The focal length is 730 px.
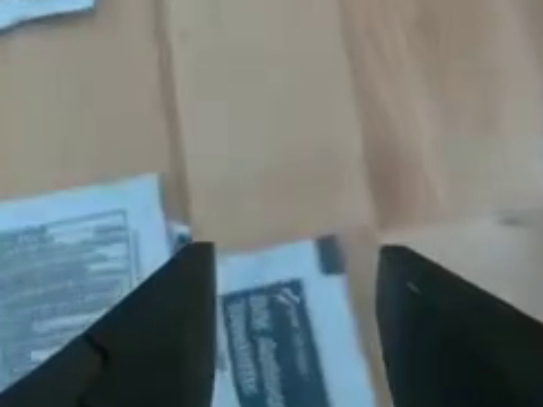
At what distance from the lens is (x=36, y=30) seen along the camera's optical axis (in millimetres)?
182

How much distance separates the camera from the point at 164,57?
7.07 inches

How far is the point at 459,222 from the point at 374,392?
0.043 metres

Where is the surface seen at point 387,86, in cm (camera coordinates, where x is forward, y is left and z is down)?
(17.6, -2.8, -2.9)

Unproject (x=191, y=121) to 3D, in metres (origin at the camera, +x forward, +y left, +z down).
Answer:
(0.177, 0.020, -0.020)

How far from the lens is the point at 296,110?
0.578 ft

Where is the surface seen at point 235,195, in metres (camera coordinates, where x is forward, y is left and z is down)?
(0.174, 0.009, -0.002)

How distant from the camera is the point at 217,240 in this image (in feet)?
0.566

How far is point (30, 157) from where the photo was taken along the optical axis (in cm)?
17.7

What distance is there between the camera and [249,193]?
0.570ft

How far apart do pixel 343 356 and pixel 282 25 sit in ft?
0.265

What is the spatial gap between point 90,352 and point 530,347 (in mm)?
44

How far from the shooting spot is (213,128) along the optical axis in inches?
6.95

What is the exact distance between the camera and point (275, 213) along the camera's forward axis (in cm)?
17.3

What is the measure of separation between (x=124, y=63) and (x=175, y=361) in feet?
0.403

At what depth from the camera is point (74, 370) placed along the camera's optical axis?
6.7cm

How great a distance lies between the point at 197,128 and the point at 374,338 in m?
0.064

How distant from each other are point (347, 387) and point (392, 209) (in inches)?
1.64
